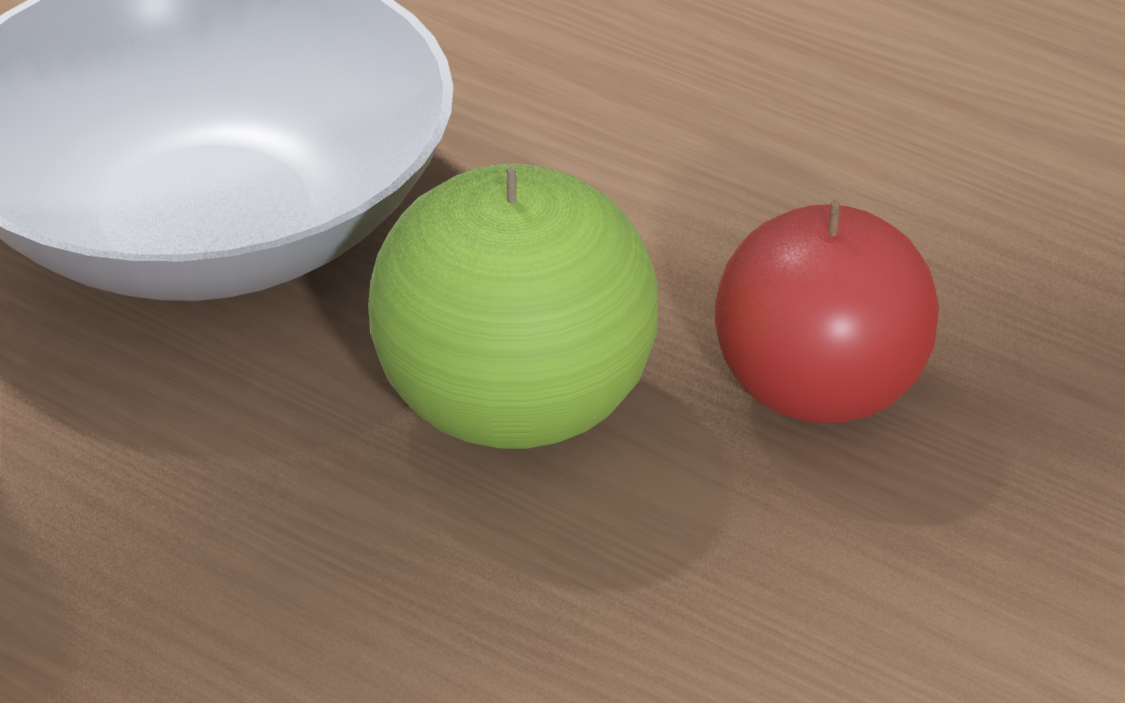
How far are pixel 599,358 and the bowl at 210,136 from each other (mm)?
About 199mm
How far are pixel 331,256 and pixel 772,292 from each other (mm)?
About 131mm
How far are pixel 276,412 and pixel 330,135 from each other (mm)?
About 119mm
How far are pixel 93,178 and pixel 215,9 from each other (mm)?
About 69mm
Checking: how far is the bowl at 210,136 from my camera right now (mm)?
About 833mm
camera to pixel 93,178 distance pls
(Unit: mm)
About 816mm
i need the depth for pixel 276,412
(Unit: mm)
About 741mm
